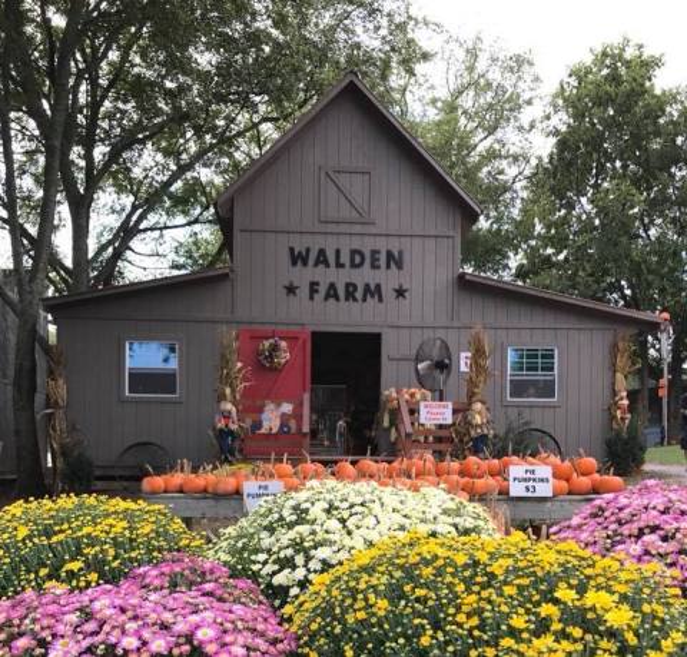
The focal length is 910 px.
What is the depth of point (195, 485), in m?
7.625
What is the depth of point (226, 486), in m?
7.492
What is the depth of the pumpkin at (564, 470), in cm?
792.2
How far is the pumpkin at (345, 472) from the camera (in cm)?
797.3
